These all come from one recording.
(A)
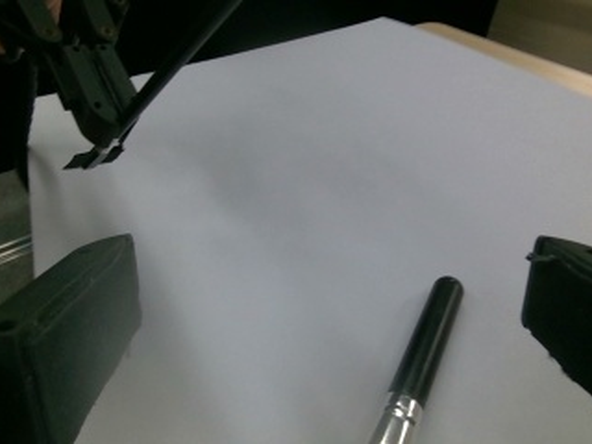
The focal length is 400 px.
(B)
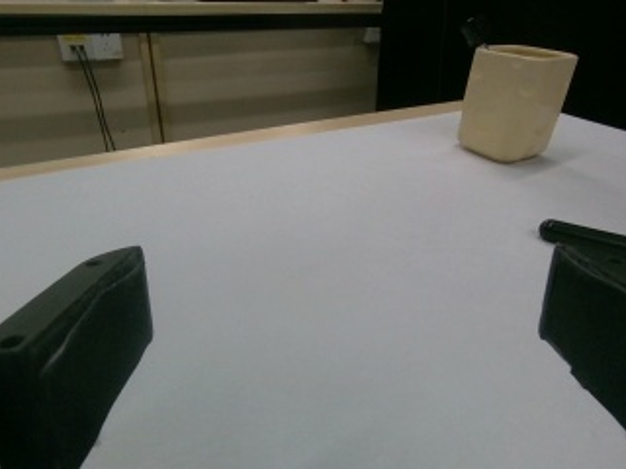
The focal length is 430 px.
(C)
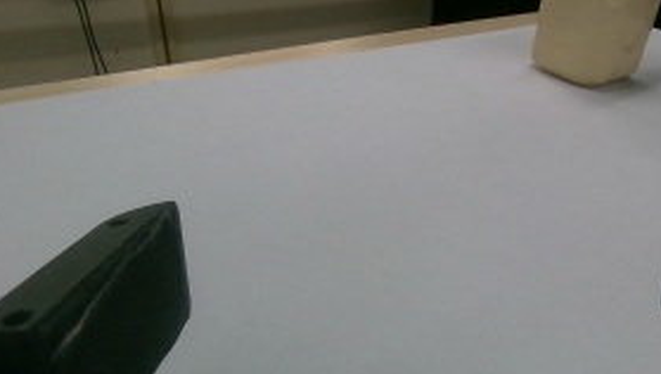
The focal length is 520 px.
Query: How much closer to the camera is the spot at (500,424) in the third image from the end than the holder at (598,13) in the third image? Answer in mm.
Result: 232 mm
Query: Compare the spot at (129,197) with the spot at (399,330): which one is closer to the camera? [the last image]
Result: the spot at (399,330)
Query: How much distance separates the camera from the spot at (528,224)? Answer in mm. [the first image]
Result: 266 mm
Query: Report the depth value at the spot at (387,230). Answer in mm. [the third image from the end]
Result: 268 mm
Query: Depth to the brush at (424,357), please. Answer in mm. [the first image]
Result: 187 mm
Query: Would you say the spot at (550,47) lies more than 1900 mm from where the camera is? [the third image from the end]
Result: nope
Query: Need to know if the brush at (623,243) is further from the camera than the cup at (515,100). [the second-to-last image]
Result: nope
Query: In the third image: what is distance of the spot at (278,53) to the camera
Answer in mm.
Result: 562 mm
